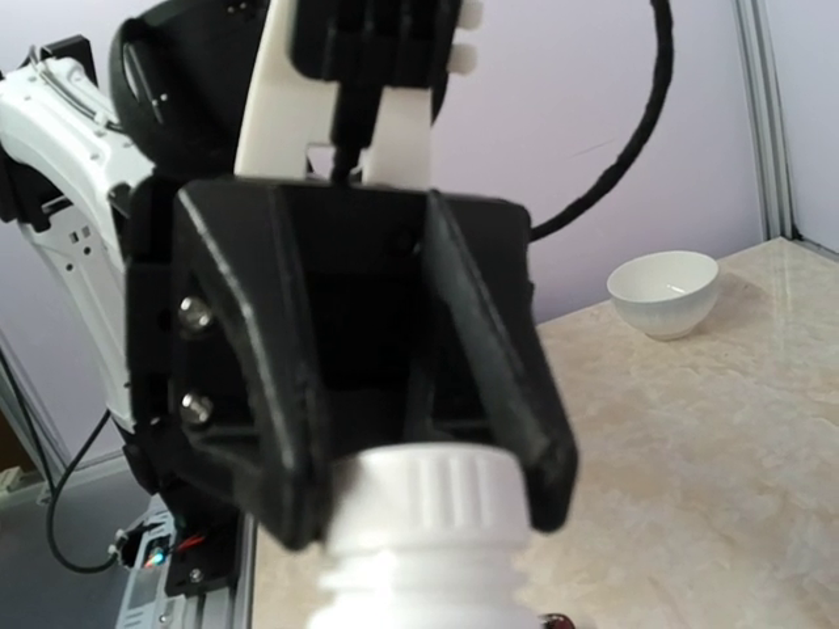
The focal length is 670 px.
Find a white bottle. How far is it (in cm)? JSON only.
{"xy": [429, 527], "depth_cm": 8.0}
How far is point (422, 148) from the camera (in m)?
0.160
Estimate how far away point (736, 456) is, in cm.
50.4
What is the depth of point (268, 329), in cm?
9.7
